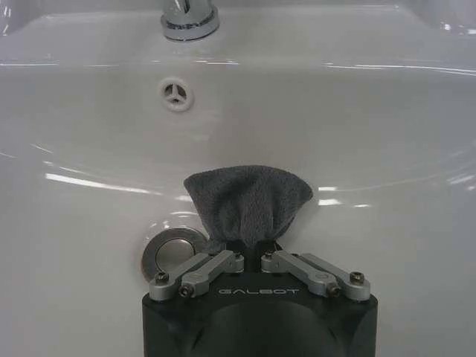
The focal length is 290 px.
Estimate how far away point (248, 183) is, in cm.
19.0
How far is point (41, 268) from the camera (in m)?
0.263
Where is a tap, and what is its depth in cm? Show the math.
Location: (190, 18)
Opposite edges: (161, 20), (219, 20)
Apparent size = 219 - 161 = 58 px
Physical size ≈ 4.7 cm
Distance from the camera = focal length * physical size / apparent size = 290 * 4.7 / 58 = 23.5 cm
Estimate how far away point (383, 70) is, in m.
0.198
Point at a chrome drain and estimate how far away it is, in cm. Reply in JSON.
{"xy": [169, 248], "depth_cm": 26.2}
